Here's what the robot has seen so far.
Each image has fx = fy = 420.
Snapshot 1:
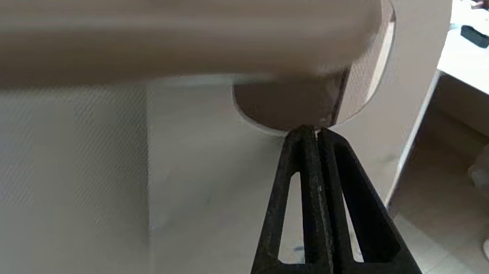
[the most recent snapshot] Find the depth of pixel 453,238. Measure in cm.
144

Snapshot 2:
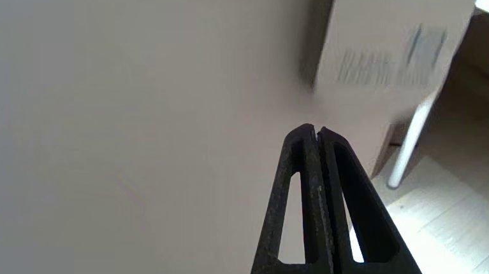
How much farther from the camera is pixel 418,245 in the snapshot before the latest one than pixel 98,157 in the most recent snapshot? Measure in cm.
109

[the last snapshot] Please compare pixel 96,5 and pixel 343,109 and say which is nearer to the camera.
pixel 96,5

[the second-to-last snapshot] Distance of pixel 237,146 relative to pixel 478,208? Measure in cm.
174

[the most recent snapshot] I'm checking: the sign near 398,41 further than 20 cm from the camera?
yes

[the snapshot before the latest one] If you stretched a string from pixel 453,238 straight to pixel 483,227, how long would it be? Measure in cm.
16

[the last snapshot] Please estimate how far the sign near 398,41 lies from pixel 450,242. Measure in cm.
123

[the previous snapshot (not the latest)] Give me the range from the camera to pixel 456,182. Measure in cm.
171

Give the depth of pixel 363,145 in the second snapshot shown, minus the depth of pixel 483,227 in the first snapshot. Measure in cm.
-111

